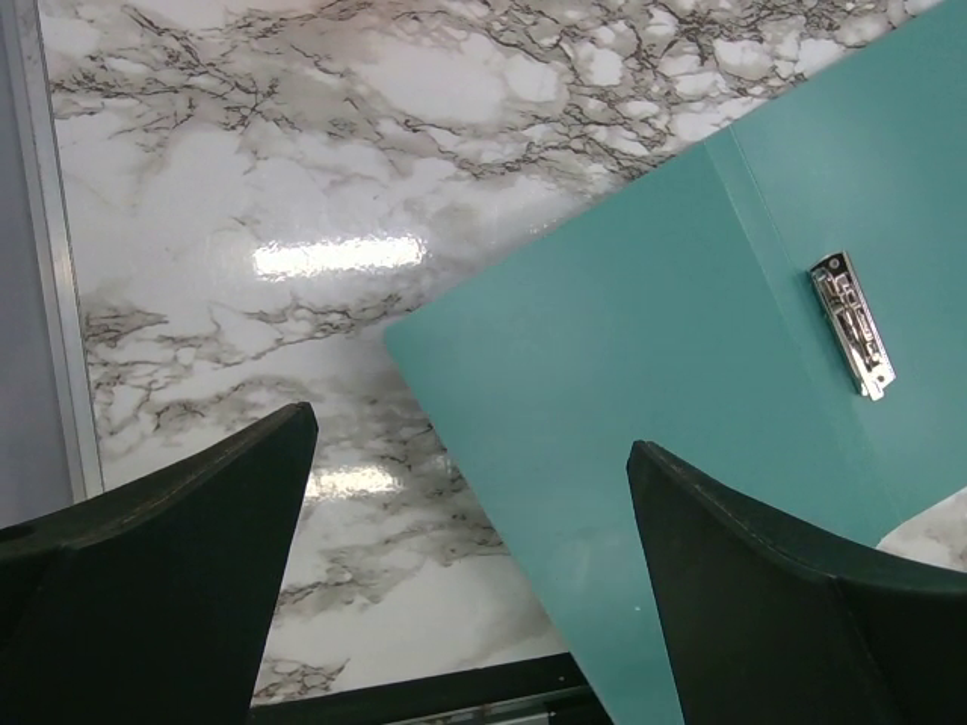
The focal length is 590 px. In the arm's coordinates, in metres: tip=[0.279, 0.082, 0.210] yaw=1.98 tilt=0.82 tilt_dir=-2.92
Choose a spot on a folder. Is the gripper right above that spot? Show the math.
Folder: at (667, 320)
Going straight down, the gripper lands at: (411, 379)
Offset right in the picture ≈ 0.158 m
Offset up in the picture ≈ 0.032 m
Picture right, in the arm's axes = (cos(yaw), sin(yaw)) = (cos(1.98), sin(1.98)) = (-0.398, 0.917)
Picture up, in the arm's axes = (-sin(yaw), cos(yaw)) = (-0.917, -0.398)
Move = offset right × picture right + offset up × picture up = 0.158 × (-0.398, 0.917) + 0.032 × (-0.917, -0.398) = (-0.092, 0.132) m
Target = tip + move = (0.279, 0.082) + (-0.092, 0.132) = (0.187, 0.214) m
Distance to move = √((-0.092)² + 0.132²) = 0.161 m
Lined up (within 0.02 m)? 0.161 ≥ 0.02, so no
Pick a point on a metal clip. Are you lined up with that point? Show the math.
Metal clip: at (834, 275)
Going straight down, the gripper lands at: (411, 379)
Offset right in the picture ≈ 0.273 m
Offset up in the picture ≈ 0.061 m
Picture right, in the arm's axes = (cos(yaw), sin(yaw)) = (cos(1.98), sin(1.98)) = (-0.398, 0.917)
Picture up, in the arm's axes = (-sin(yaw), cos(yaw)) = (-0.917, -0.398)
Move = offset right × picture right + offset up × picture up = 0.273 × (-0.398, 0.917) + 0.061 × (-0.917, -0.398) = (-0.165, 0.226) m
Target = tip + move = (0.279, 0.082) + (-0.165, 0.226) = (0.114, 0.308) m
Distance to move = √((-0.165)² + 0.226²) = 0.280 m
Lined up (within 0.02 m)? 0.280 ≥ 0.02, so no
